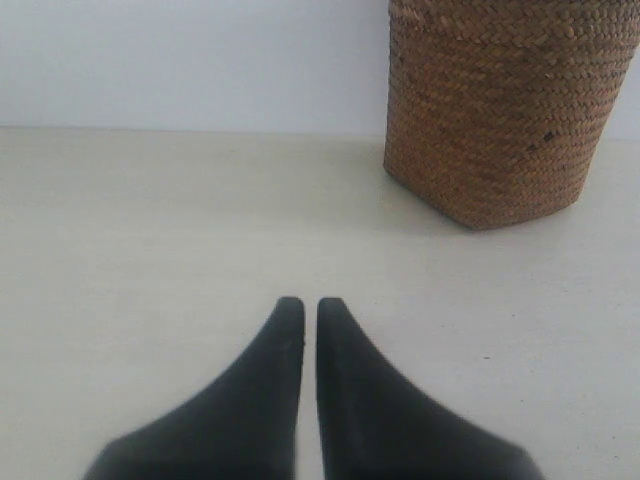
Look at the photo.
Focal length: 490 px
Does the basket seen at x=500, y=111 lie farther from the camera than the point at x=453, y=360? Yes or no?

Yes

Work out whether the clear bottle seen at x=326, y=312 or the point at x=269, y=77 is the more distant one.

Clear bottle not found

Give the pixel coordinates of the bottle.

Can't see any bottle

